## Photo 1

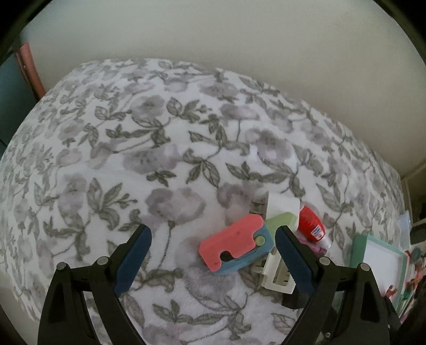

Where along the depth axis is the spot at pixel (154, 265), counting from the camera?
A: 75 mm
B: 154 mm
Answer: B
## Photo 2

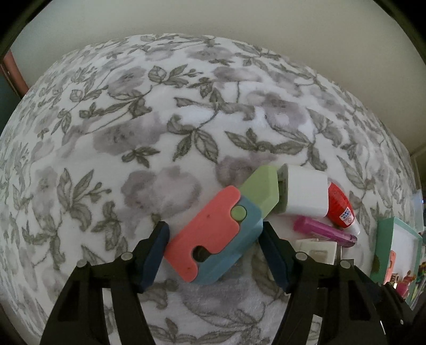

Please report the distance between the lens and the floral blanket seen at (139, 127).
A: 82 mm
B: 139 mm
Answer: B
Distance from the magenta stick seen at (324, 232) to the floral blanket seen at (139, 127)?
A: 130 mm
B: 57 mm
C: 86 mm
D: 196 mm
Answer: D
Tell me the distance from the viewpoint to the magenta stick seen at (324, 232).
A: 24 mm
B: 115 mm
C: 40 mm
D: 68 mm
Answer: B
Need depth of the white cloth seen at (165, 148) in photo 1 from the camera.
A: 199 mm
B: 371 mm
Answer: A
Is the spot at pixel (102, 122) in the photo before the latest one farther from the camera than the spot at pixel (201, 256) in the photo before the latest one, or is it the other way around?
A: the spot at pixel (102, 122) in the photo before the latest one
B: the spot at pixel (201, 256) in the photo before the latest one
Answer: A
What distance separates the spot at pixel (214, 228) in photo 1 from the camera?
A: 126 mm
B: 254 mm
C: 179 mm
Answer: C
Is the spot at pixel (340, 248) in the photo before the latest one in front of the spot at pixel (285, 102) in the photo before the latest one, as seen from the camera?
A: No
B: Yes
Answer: B
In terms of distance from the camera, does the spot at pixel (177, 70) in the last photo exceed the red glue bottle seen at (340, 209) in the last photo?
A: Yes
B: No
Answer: A
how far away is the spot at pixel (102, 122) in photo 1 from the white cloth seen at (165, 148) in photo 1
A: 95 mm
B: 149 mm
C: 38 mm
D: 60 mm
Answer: B
